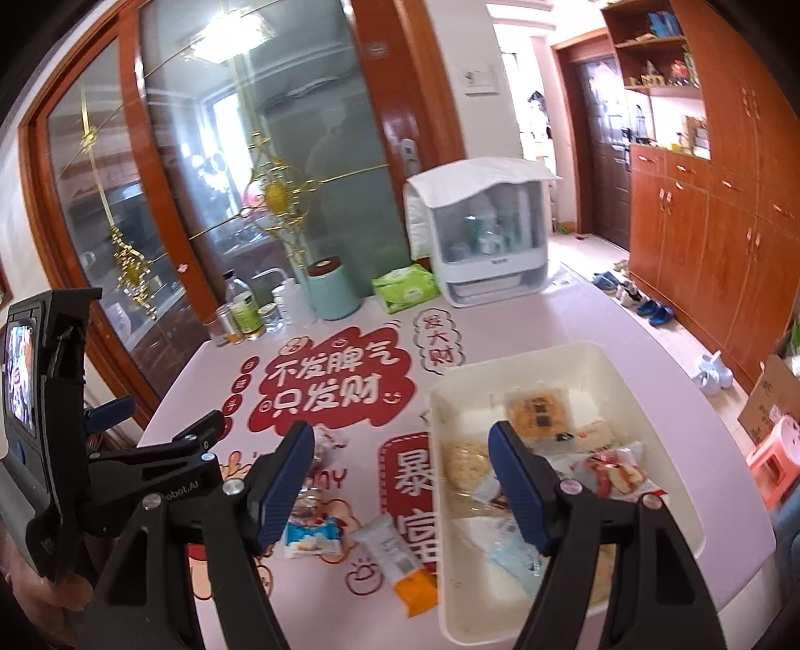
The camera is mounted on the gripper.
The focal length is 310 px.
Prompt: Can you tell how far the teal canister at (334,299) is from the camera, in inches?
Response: 28.3 in

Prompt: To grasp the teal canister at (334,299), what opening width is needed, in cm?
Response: 10.6 cm

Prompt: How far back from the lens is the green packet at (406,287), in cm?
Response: 69.0 cm

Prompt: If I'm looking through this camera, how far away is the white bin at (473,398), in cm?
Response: 41.0 cm

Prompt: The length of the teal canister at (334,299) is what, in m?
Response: 0.153 m

